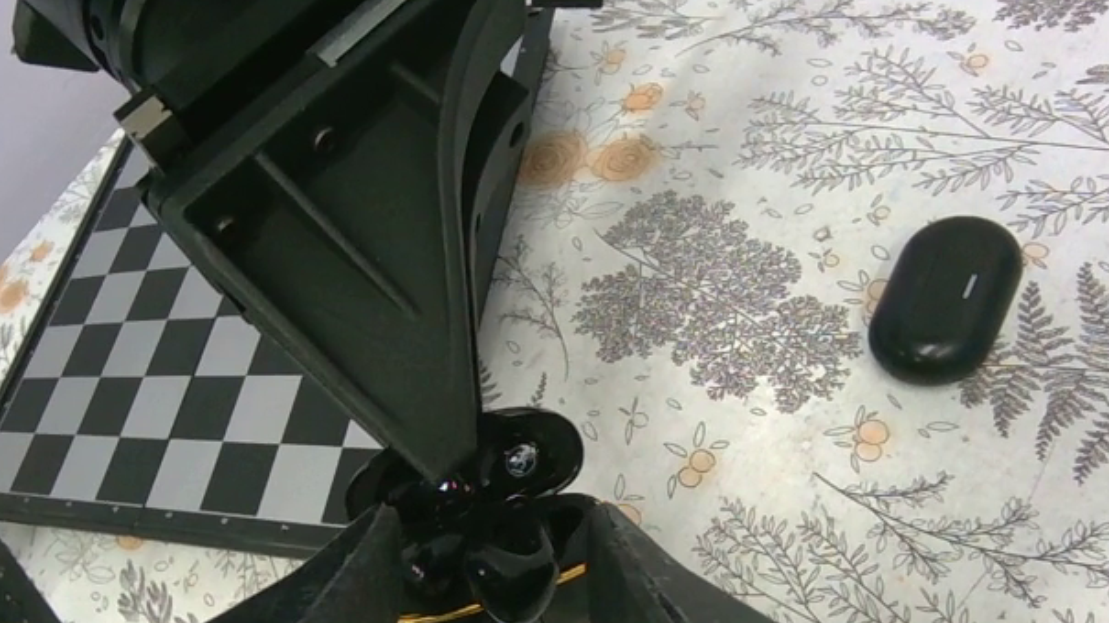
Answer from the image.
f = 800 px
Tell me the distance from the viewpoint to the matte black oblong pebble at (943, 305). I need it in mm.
270 millimeters
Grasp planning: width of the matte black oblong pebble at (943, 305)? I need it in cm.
3.9 centimeters
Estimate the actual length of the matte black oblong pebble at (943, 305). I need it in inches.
2.5 inches
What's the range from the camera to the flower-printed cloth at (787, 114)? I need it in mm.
358 millimeters
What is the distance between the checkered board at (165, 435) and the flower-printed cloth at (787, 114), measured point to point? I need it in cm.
33.5 centimeters
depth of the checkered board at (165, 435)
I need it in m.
0.399 meters
